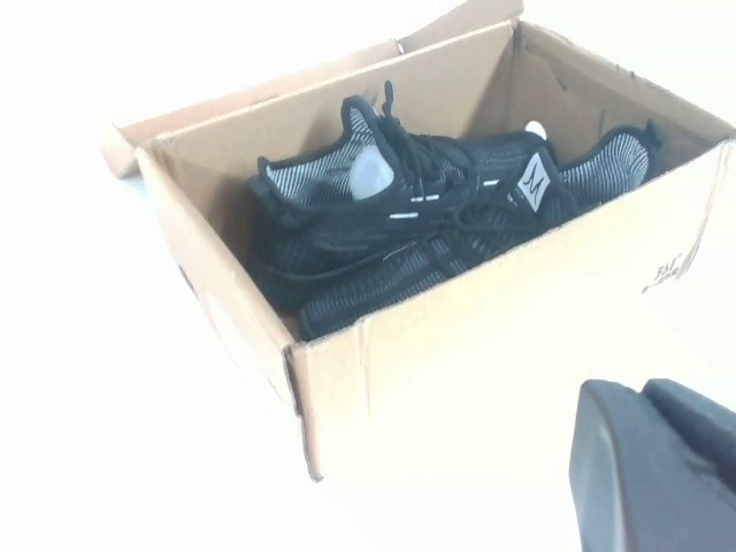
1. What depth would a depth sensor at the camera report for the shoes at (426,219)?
Its depth is about 0.491 m.
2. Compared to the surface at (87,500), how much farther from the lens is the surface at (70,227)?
About 0.183 m.
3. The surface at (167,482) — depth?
0.421 m, roughly.
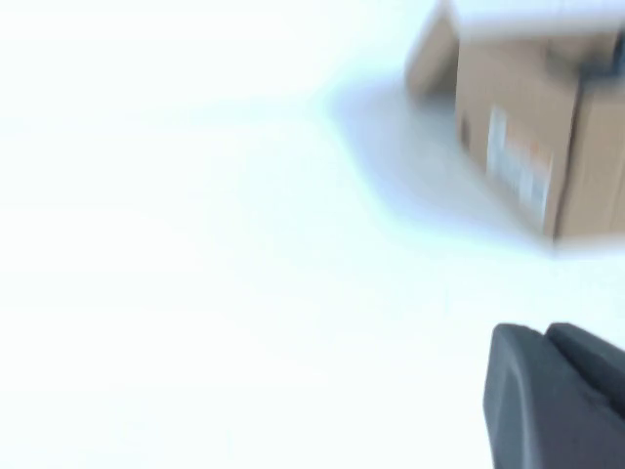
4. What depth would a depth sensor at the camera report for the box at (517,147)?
Its depth is about 0.458 m.
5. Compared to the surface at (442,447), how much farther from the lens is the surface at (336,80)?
About 0.412 m.
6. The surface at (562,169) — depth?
0.403 m, roughly.
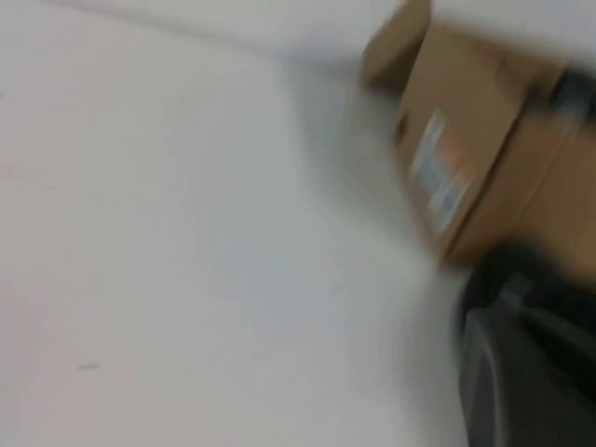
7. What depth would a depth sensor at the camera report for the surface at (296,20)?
Its depth is about 0.536 m.
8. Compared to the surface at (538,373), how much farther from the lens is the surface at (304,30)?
About 0.459 m.
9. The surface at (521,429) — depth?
0.067 m, roughly.
